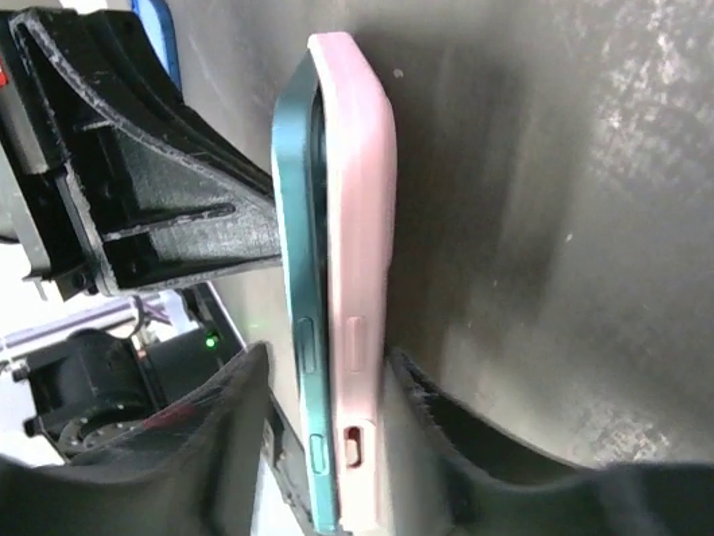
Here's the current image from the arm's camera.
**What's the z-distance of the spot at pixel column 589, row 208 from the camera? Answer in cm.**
10.2

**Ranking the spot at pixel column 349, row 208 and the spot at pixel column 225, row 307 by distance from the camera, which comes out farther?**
spot at pixel column 225, row 307

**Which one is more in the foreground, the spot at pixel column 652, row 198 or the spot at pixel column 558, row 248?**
spot at pixel column 652, row 198

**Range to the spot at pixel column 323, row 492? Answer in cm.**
15.4

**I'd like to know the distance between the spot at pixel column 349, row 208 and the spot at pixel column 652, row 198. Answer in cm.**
5.5

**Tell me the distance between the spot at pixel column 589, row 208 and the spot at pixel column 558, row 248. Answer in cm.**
1.2

